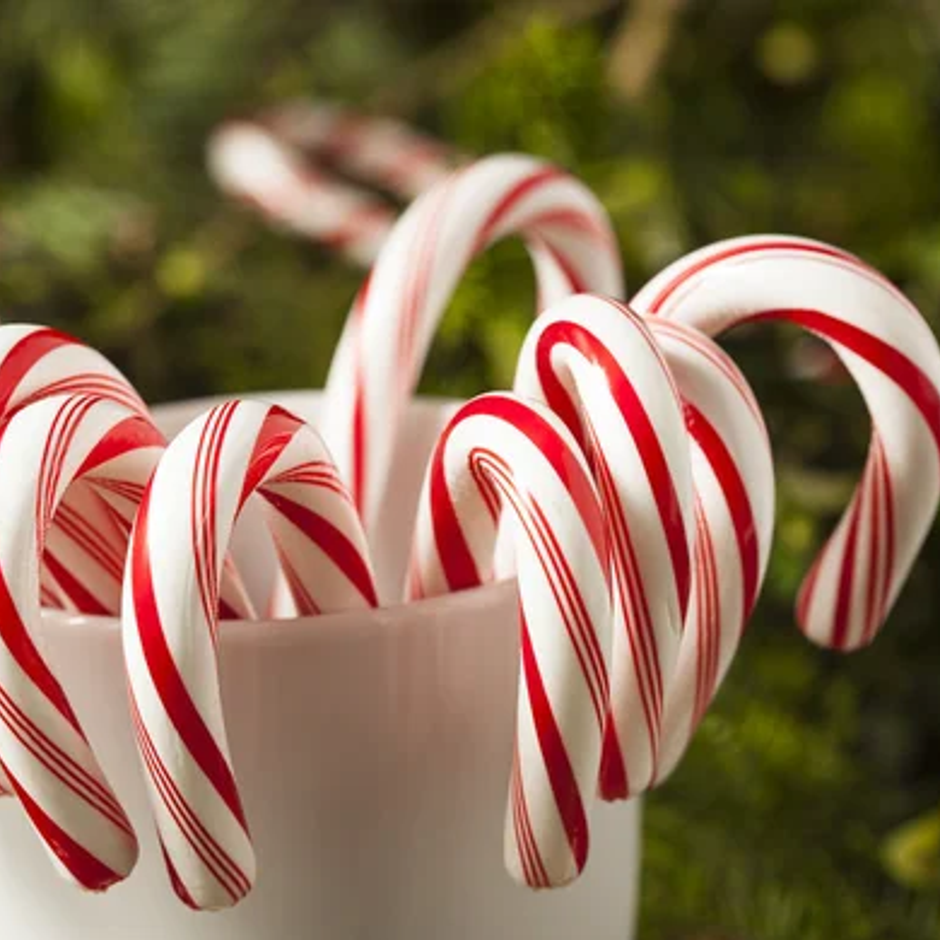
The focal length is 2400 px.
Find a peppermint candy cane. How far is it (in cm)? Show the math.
Position in the image: (191, 615)
Edge pixels: (177, 890), (259, 403)
Size in the image = sqrt((259 - 177)**2 + (890 - 403)**2) = 494 px
Real size ~ 5.5 cm
Distance = focal length * real size / size in the image = 2400 * 5.5 / 494 = 26.7 cm
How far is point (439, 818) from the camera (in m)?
0.287
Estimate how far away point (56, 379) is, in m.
0.288
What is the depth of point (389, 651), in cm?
28.2
